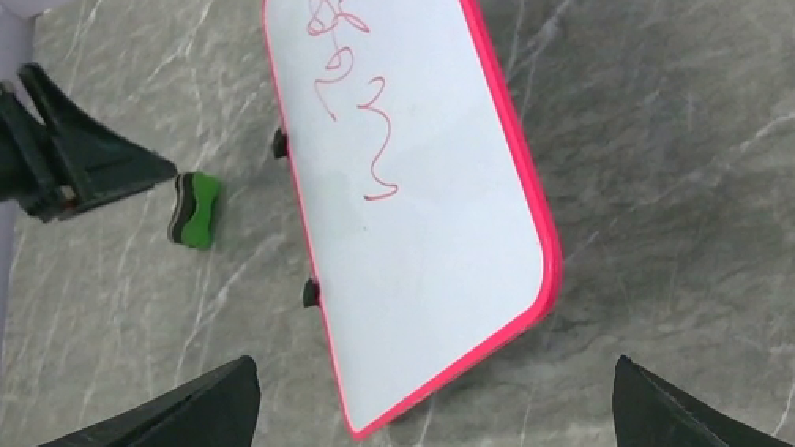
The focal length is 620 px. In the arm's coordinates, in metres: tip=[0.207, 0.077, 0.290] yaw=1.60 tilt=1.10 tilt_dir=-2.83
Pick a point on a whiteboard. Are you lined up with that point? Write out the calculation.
Whiteboard: pixel (436, 253)
Going straight down, the gripper lands at: (664, 389)
Offset right in the image ~ -0.080 m
Offset up in the image ~ 0.066 m
Image right, in the arm's axes = (cos(yaw), sin(yaw)) = (cos(1.60), sin(1.60)) = (-0.029, 1.000)
Image up, in the arm's axes = (-sin(yaw), cos(yaw)) = (-1.000, -0.029)
Move = offset right * image right + offset up * image up = -0.080 * (-0.029, 1.000) + 0.066 * (-1.000, -0.029) = (-0.064, -0.082) m
Goal = tip + move = (0.207, 0.077) + (-0.064, -0.082) = (0.143, -0.005) m
Distance to move = sqrt((-0.064)**2 + (-0.082)**2) = 0.104 m
Lined up (within 0.02 m)? 0.104 >= 0.02, so no
